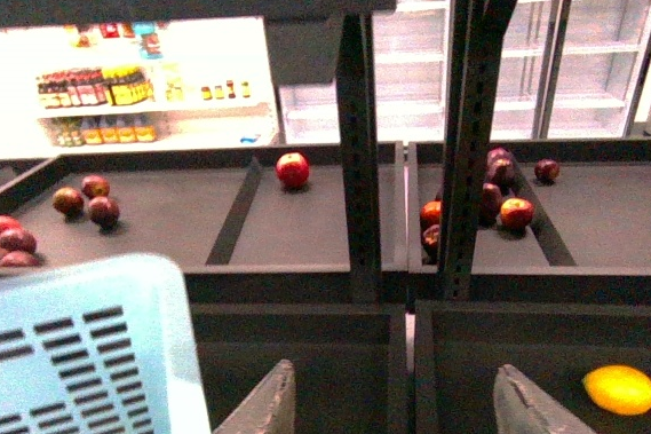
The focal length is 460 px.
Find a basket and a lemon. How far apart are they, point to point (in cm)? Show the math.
Basket: pixel (98, 409), depth ≈ 36.7 cm
Lemon: pixel (620, 388), depth ≈ 63.1 cm
Offset in the image plane ≈ 58.1 cm
Depth offset = 63.1 − 36.7 = 26.4 cm
Straight-line distance = √(offset in the image plane² + depth offset²) = √(58.1² + 26.4²) = 63.8 cm
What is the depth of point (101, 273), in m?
0.306
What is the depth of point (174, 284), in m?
0.300
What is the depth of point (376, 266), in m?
0.774
